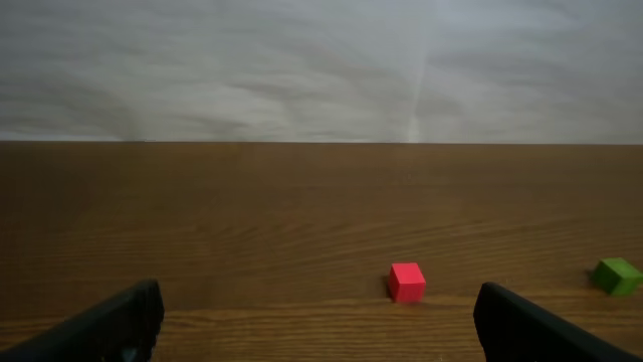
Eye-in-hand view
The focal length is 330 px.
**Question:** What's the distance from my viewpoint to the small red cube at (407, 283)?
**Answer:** Depth: 11.9 inches.

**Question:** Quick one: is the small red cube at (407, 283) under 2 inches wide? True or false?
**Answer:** true

